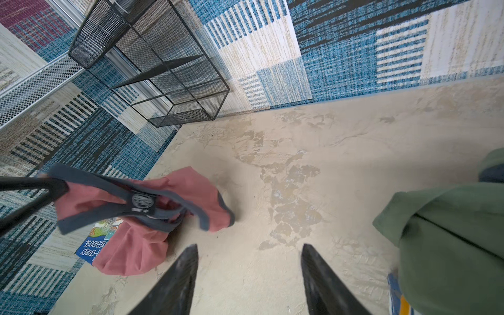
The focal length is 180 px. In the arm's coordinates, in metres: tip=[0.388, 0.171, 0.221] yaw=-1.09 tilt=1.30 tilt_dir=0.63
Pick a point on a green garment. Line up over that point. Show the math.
Green garment: at (443, 225)
Where the gripper would land: (325, 308)
Gap right in the picture: about 0.114 m
Gap up in the picture: about 0.025 m
Picture right, in the arm's axes = (cos(yaw), sin(yaw)) = (cos(-1.09), sin(-1.09)) = (0.462, -0.887)
Picture up, in the arm's axes = (-sin(yaw), cos(yaw)) = (0.887, 0.462)
Move = gap right * picture right + gap up * picture up = 0.114 * (0.462, -0.887) + 0.025 * (0.887, 0.462) = (0.075, -0.090) m
Goal = tip + move = (0.388, 0.171) + (0.075, -0.090) = (0.463, 0.081) m
Length of the move = sqrt(0.075^2 + (-0.090)^2) = 0.117 m
Lined up to begin with (within 0.02 m)? 0.117 >= 0.02, so no
